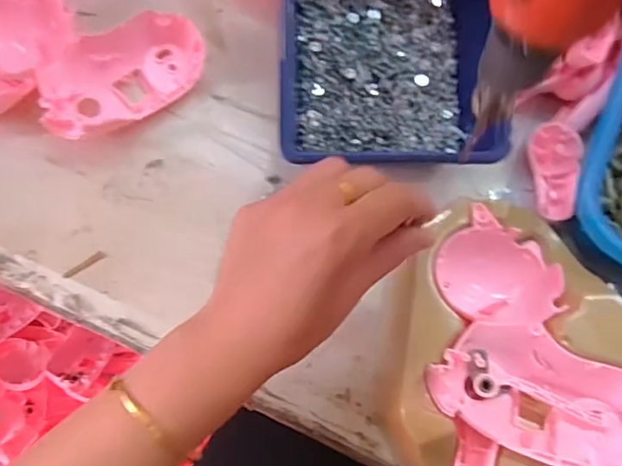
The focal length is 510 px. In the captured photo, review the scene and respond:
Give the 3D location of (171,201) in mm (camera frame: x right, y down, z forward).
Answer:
(-102, -22, 360)

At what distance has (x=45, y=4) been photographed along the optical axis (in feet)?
1.175

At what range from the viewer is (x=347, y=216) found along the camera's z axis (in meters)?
0.228

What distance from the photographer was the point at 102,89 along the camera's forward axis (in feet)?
1.197

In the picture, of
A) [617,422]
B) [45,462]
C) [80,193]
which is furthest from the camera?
[80,193]

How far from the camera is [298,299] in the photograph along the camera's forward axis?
229mm

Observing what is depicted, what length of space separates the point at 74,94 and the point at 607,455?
407mm

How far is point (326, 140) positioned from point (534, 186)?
0.491ft

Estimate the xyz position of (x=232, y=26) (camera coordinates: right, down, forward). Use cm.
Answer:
(-6.5, -16.1, 40.9)

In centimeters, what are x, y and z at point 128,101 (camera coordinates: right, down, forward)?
(-13.7, -9.7, 37.0)

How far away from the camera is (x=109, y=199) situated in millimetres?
351

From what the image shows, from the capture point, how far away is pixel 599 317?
308 millimetres

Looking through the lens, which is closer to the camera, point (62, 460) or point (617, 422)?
point (62, 460)

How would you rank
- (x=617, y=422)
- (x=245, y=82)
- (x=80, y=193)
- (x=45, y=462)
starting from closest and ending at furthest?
(x=45, y=462)
(x=617, y=422)
(x=80, y=193)
(x=245, y=82)

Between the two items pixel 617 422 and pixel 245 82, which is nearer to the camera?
pixel 617 422

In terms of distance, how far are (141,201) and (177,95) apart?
0.084 m

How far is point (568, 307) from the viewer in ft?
1.017

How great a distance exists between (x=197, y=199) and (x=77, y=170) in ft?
0.291

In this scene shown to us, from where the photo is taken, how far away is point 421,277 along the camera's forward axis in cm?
31.0

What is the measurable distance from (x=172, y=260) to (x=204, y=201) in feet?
0.162

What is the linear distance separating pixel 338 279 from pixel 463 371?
12.4cm

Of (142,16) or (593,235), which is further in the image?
(142,16)

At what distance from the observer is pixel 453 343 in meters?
0.299
